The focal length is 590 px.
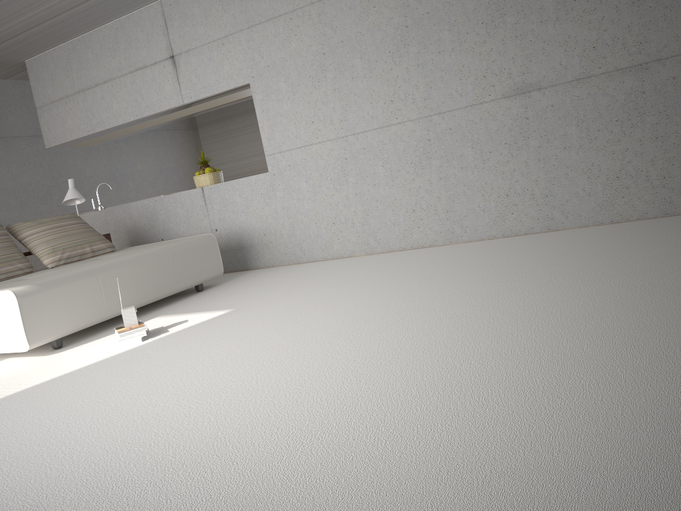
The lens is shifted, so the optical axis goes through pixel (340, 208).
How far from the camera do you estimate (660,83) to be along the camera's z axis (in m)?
4.43

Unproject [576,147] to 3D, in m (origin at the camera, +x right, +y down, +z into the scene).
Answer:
(1.91, -0.50, 4.77)

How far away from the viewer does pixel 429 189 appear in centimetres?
541

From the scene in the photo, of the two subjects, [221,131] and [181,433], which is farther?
[221,131]

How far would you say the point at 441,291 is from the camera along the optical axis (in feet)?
12.0

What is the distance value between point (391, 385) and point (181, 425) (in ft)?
2.74

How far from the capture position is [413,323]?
3.05 meters

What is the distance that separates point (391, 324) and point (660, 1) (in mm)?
3247

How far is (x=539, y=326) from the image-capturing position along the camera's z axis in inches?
102

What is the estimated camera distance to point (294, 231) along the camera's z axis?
6.17m

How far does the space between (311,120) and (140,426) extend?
395cm

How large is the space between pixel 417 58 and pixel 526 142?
1229mm

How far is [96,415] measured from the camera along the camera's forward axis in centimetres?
264

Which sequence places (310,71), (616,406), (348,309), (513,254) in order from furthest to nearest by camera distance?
(310,71) > (513,254) > (348,309) > (616,406)

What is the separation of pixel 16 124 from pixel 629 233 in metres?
8.10

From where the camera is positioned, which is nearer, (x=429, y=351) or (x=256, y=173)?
(x=429, y=351)

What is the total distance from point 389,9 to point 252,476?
4475 mm

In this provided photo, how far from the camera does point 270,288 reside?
5.05m

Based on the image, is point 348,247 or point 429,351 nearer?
point 429,351

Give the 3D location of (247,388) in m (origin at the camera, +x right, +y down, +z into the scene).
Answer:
(-0.41, 0.79, 2.57)

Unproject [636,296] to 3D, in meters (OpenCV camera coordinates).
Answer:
(1.38, 0.41, 2.73)

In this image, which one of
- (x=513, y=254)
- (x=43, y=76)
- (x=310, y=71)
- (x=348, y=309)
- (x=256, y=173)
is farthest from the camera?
(x=256, y=173)

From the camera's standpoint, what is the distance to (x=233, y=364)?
9.79 ft
